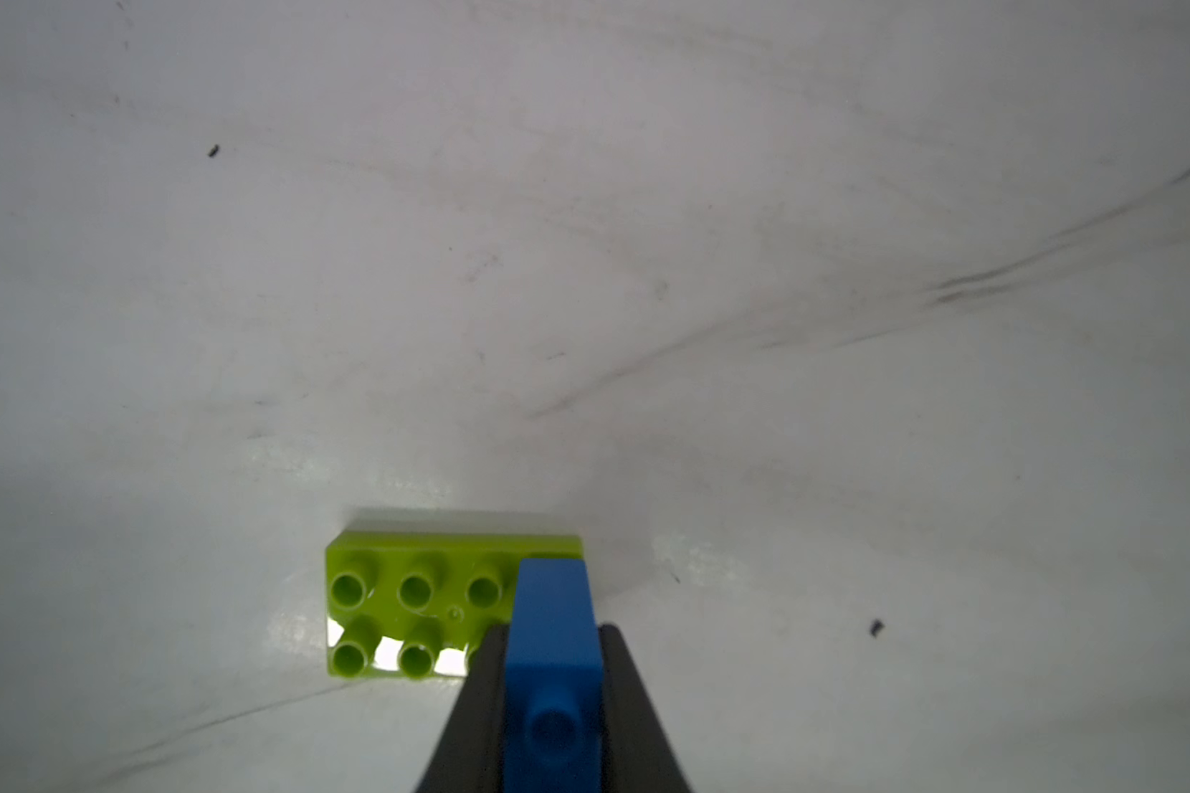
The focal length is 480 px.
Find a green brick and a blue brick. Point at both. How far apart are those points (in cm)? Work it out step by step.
Green brick: pixel (420, 589), depth ~ 11.5 cm
Blue brick: pixel (554, 664), depth ~ 7.5 cm
Gap in the image plane ~ 3.2 cm
Depth gap = 11.5 - 7.5 = 4.0 cm
Total distance = sqrt(gap in the image plane**2 + depth gap**2) = sqrt(3.2**2 + 4.0**2) = 5.1 cm
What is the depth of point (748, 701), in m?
0.129
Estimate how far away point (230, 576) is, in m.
0.125
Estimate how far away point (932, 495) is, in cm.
12.5
